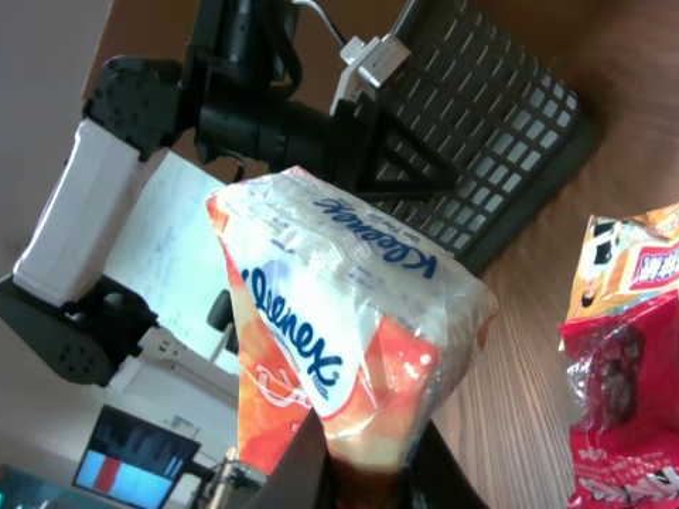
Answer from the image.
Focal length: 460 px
Query: Tell me how far it is between the pack at (334, 325) and the surface at (263, 396). I need it in centimeters. Return JSON.
Result: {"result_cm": 3.8}
Query: Tell me how far it is between the surface at (208, 342) and the surface at (135, 40). I need it in centimeters. Return JSON.
Result: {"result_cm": 251.3}
Query: Tell me how far it is between the surface at (425, 455) and the surface at (371, 270). I need it in centimeters. Return JSON.
Result: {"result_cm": 2.9}
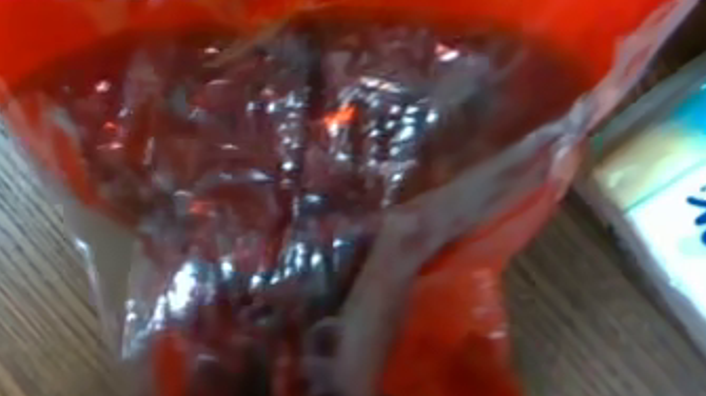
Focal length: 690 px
Query: Tell me how far it is between the surface at (317, 264) and the surface at (146, 11). I need it in centimeters. Return JSON.
Result: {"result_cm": 3.5}
Query: Tell me how far it is between the surface at (165, 133) and the surface at (127, 281). I need it in centimeters. Return JSON.
Result: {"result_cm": 1.7}
Query: Tell me how far it is between the surface at (180, 154) and the surface at (696, 36). I need it in centimeters. Return JSON.
Result: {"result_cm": 10.1}
